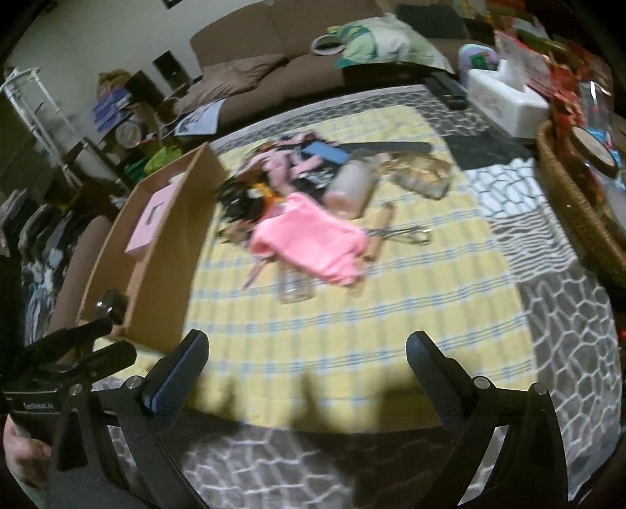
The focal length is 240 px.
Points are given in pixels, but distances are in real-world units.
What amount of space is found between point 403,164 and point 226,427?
1.268ft

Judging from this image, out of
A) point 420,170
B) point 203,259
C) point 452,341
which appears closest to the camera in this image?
point 452,341

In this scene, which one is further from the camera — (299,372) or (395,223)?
(395,223)

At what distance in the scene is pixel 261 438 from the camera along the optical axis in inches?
7.60

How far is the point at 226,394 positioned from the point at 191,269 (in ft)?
0.63

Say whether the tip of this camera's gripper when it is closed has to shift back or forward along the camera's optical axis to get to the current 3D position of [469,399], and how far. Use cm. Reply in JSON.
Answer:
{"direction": "back", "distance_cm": 7.5}

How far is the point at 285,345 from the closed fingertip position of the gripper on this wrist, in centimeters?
12.7

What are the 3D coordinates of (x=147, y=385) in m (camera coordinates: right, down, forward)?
(-0.056, 0.044, 0.062)

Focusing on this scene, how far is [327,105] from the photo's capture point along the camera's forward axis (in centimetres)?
51.6

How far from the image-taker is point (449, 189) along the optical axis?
0.27m

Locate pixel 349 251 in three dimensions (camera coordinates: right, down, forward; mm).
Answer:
(45, -9, 250)

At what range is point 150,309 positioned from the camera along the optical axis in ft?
0.81

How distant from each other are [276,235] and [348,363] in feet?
0.50

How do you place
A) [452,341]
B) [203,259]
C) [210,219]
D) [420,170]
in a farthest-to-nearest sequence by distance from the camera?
[210,219]
[203,259]
[420,170]
[452,341]

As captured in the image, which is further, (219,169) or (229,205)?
(219,169)

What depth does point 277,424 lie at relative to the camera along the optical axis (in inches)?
7.77

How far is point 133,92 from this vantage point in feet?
3.63

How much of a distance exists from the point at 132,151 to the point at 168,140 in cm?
58.9

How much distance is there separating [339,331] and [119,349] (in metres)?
0.20

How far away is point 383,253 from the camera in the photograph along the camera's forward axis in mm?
258

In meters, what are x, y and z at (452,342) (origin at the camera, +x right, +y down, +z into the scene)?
(0.134, 0.077, 0.185)

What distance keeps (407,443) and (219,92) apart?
133.3 centimetres

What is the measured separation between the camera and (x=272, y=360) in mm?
237

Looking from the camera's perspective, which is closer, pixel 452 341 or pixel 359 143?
pixel 452 341

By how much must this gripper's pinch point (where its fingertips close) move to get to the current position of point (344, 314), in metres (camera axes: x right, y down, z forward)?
(0.036, 0.019, 0.109)

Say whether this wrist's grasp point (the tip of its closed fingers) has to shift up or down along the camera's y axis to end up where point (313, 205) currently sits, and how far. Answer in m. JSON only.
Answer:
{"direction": "up", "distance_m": 0.102}

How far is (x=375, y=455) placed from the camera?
0.15 m
